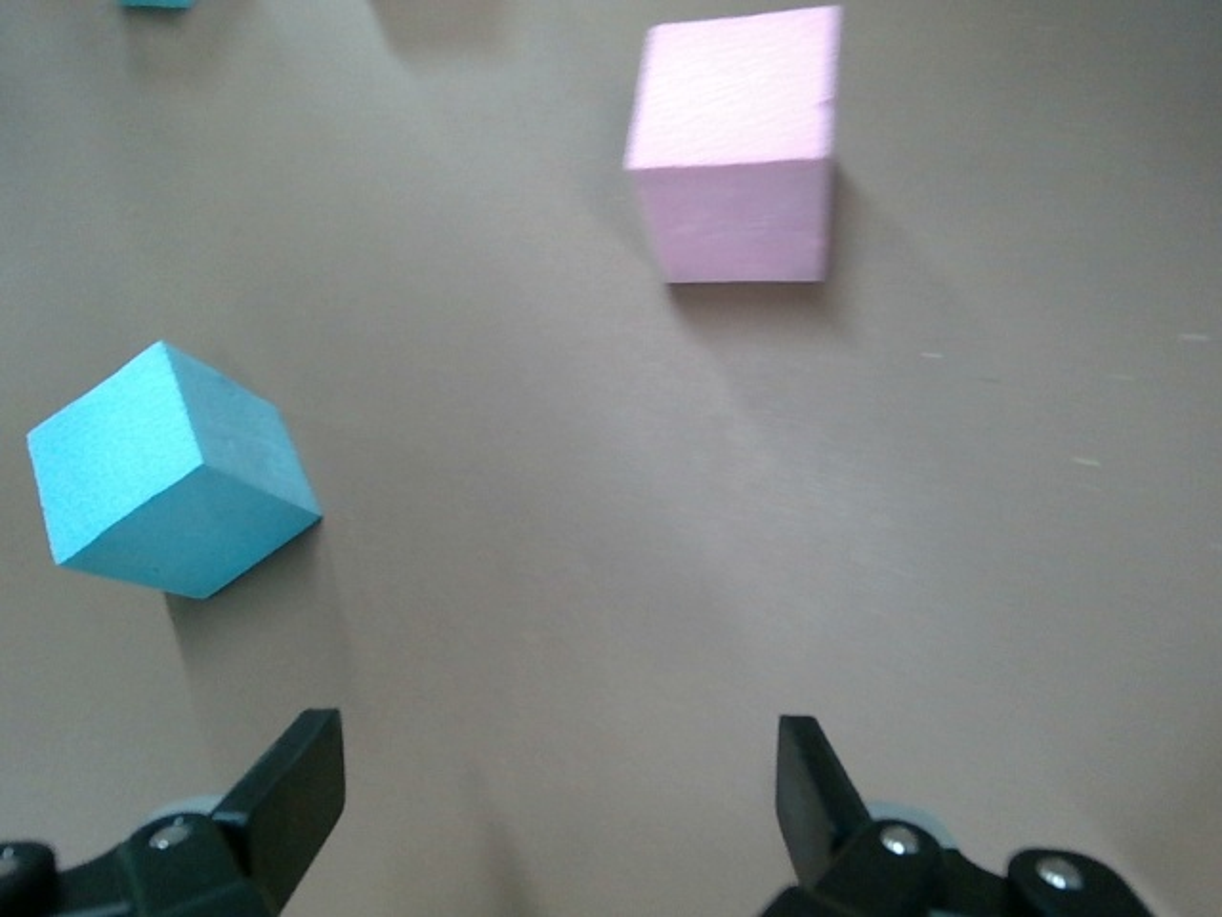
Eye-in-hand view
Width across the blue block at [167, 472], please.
About 9.5 centimetres
